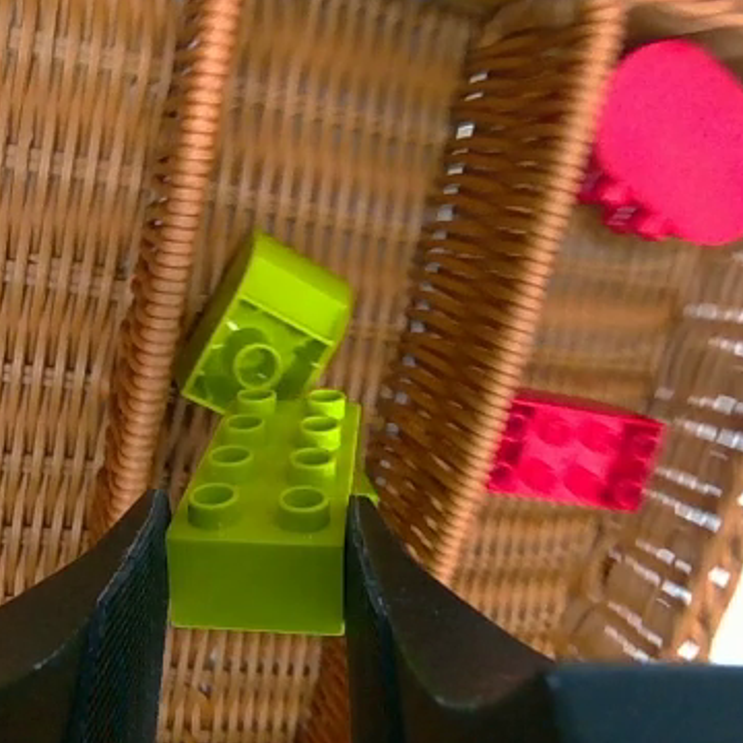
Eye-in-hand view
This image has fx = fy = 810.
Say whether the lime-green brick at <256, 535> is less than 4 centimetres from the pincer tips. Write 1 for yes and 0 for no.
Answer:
1
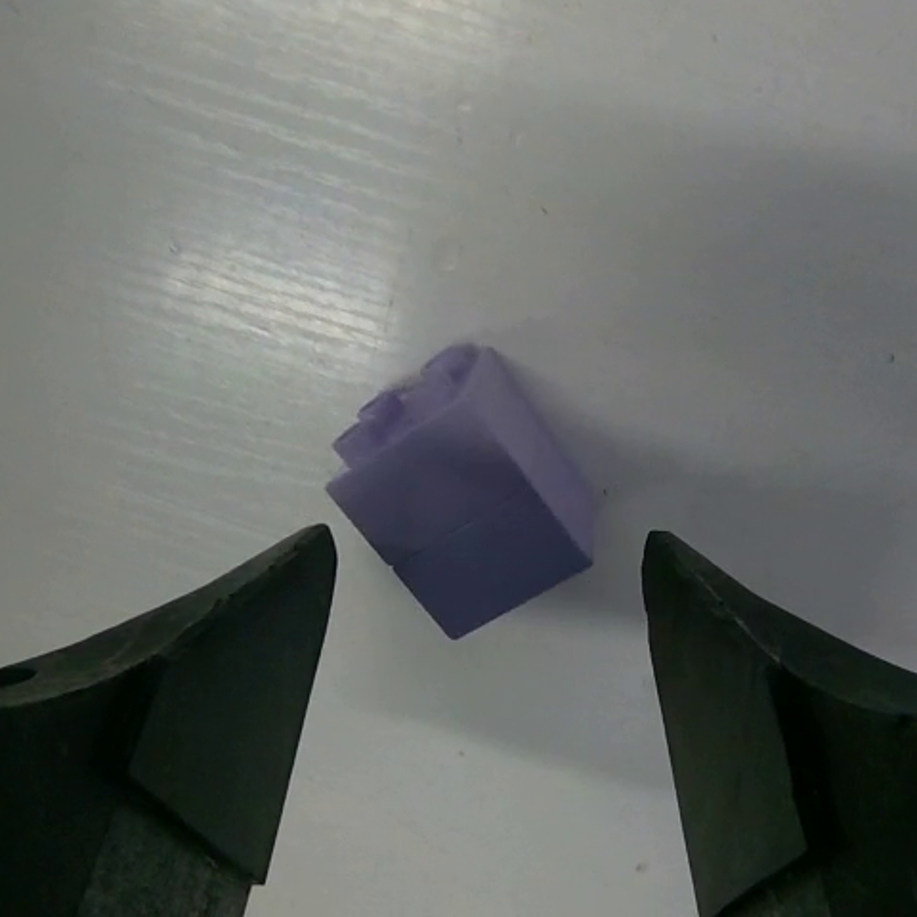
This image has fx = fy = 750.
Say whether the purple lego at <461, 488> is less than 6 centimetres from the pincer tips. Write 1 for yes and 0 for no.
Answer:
1
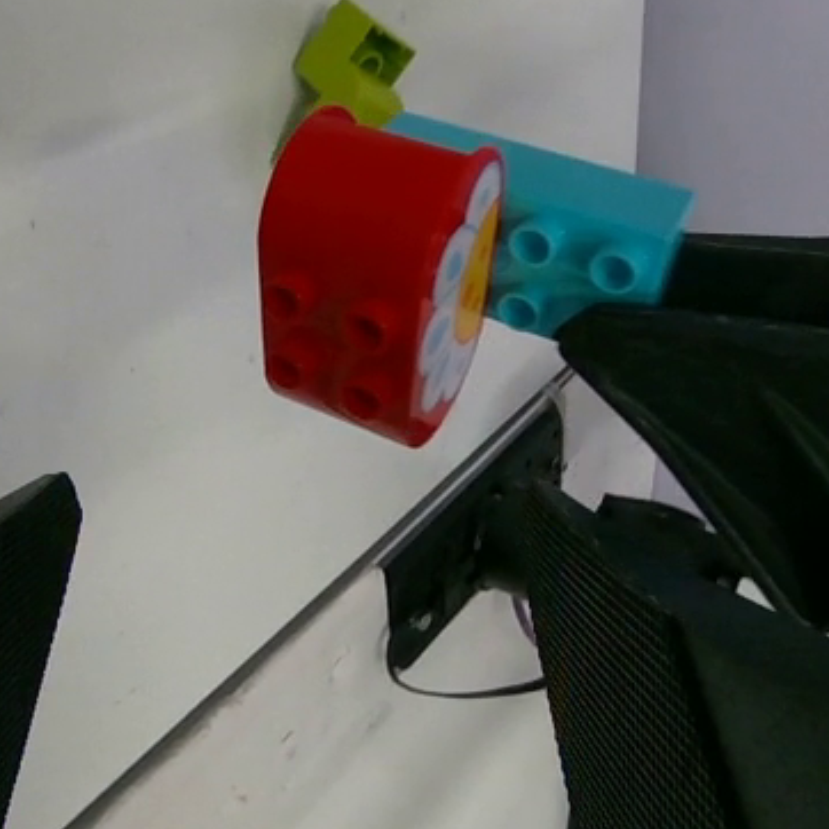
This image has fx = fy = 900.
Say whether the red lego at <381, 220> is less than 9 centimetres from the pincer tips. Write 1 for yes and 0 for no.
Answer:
1
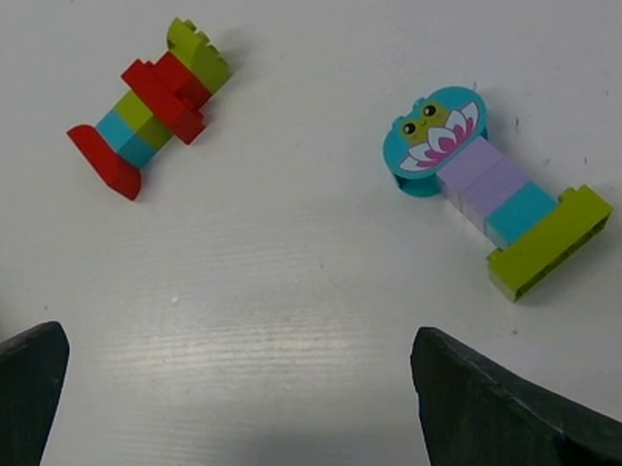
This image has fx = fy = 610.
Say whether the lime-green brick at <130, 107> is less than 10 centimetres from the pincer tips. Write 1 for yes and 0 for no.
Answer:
0
